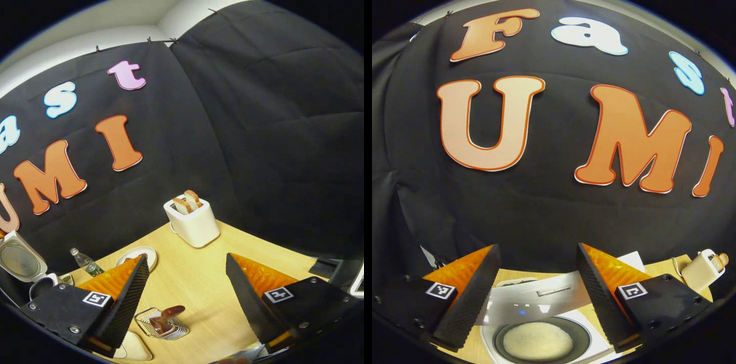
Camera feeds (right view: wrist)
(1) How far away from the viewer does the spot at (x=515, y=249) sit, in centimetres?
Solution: 55.7 centimetres
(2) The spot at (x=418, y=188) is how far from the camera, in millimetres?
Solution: 487 millimetres
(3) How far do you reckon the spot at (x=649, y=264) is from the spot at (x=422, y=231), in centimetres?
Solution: 110.5 centimetres
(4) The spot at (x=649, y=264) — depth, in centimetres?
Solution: 57.1 centimetres
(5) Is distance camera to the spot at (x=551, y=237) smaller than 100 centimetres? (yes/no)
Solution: Yes
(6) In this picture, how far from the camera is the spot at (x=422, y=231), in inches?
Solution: 21.8 inches
